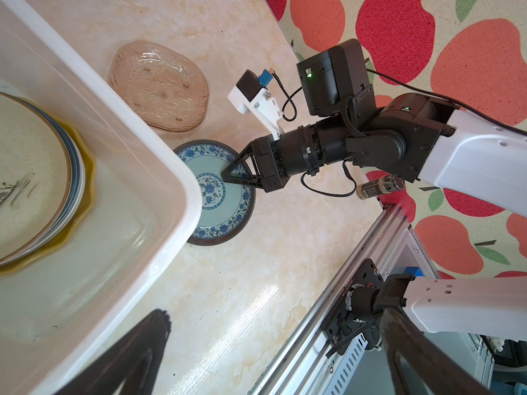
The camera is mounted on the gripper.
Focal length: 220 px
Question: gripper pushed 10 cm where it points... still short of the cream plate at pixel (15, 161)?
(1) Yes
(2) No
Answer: 1

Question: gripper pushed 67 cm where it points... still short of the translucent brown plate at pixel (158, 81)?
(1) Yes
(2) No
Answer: 2

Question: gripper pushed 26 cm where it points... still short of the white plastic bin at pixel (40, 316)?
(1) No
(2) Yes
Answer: 1

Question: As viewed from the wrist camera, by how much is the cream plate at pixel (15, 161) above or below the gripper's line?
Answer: Up: 0.9 cm

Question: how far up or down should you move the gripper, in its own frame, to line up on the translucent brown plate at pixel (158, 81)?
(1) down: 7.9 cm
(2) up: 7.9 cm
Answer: 2

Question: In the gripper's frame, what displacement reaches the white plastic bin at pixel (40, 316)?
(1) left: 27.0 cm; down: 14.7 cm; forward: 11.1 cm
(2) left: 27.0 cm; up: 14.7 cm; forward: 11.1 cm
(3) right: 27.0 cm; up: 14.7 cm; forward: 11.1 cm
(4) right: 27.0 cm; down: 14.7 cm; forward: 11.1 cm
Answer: 1

